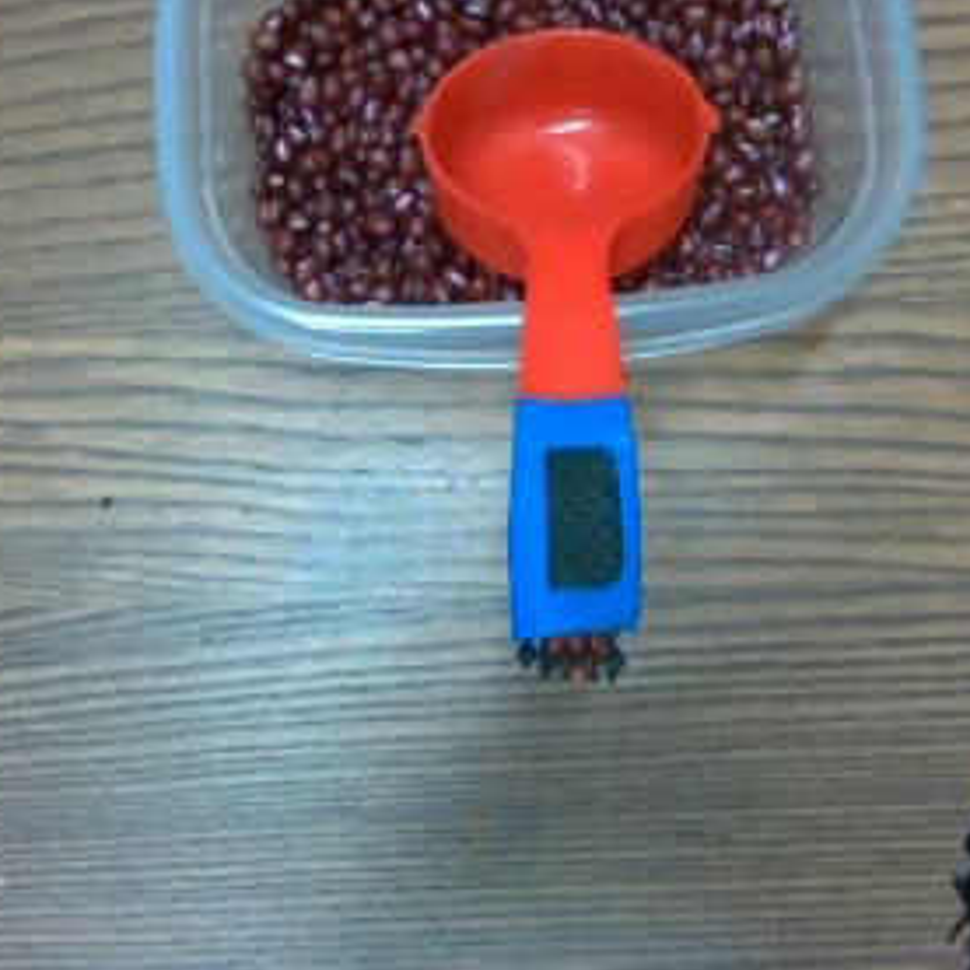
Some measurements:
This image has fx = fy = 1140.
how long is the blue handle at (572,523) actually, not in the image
around 0.042 m

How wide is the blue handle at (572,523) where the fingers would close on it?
around 0.022 m

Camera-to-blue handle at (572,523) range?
around 0.199 m

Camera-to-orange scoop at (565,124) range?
around 0.284 m

